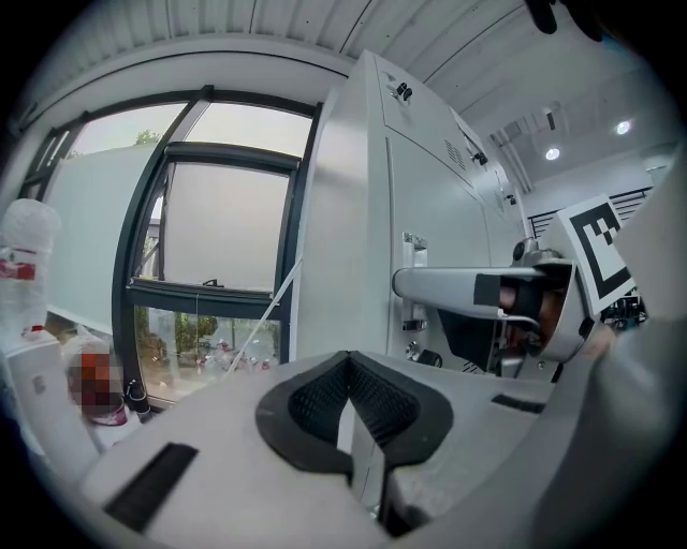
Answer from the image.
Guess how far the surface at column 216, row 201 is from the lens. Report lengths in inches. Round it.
30 inches
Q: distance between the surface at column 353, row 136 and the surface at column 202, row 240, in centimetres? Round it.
97 centimetres
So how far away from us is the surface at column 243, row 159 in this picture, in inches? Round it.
29 inches
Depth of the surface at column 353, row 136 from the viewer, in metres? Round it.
0.21 metres
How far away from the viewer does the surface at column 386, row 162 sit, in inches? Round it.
7 inches
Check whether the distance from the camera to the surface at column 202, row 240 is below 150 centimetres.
yes
